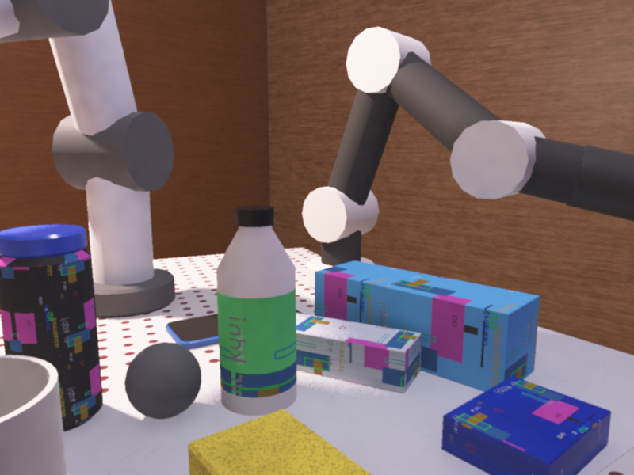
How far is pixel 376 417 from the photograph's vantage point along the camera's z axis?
39.4cm

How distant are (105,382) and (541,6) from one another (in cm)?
261.9

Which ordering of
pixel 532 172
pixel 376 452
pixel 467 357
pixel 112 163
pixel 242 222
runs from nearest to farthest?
pixel 376 452 → pixel 242 222 → pixel 467 357 → pixel 532 172 → pixel 112 163

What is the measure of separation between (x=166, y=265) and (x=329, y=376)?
0.518 m

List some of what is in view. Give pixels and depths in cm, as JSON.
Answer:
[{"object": "ball", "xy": [162, 380], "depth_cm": 36.9}, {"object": "box", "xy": [357, 352], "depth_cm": 44.4}, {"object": "jar", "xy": [53, 311], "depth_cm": 35.4}]

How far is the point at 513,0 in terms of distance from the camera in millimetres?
2492

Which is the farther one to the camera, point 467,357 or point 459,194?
point 459,194

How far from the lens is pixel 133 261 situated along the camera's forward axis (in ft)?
2.110

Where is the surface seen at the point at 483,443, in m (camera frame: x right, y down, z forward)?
(0.105, 0.131, 0.326)

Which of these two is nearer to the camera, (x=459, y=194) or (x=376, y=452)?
(x=376, y=452)

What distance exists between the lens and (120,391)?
438 millimetres

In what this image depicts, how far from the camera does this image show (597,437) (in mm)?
341

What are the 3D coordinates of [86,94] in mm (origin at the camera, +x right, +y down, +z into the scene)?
(-260, -161, 581)

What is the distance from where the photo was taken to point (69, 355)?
36.4 cm

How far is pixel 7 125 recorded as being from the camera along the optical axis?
7.721 ft

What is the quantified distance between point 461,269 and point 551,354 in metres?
2.411

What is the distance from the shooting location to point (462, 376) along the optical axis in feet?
1.466

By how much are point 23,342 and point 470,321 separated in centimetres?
34.1
